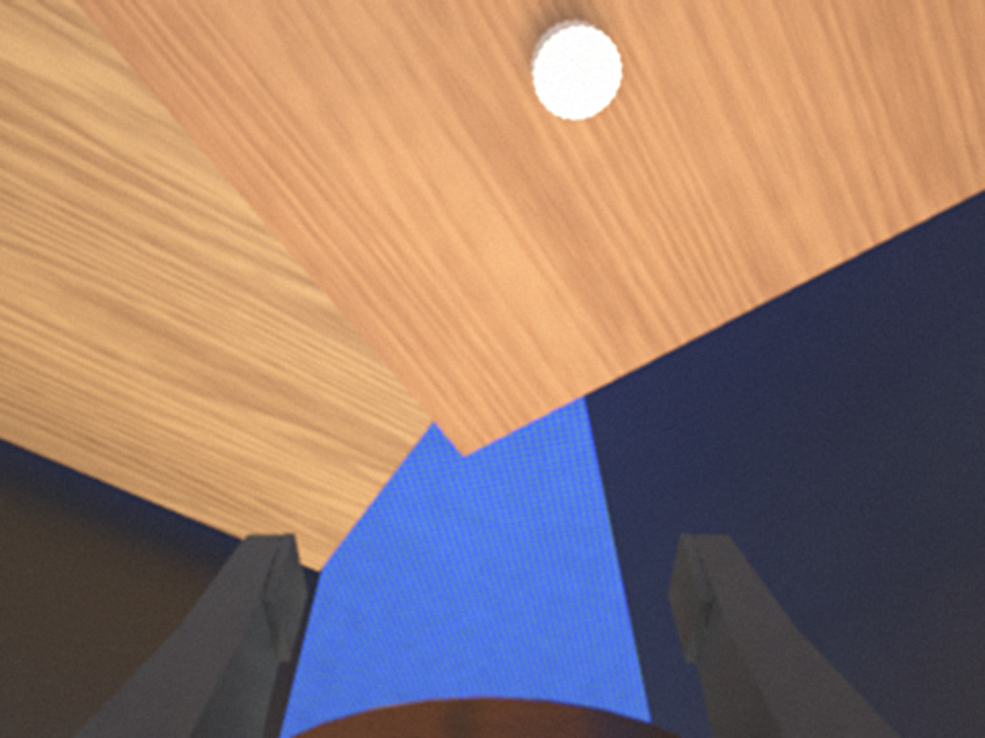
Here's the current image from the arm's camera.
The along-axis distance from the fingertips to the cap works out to 0.275 meters.
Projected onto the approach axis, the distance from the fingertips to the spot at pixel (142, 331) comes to 0.301 meters.
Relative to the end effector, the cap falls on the right.
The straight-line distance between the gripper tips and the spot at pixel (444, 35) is 0.308 meters.
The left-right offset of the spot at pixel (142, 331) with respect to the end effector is 0.221 meters to the left.
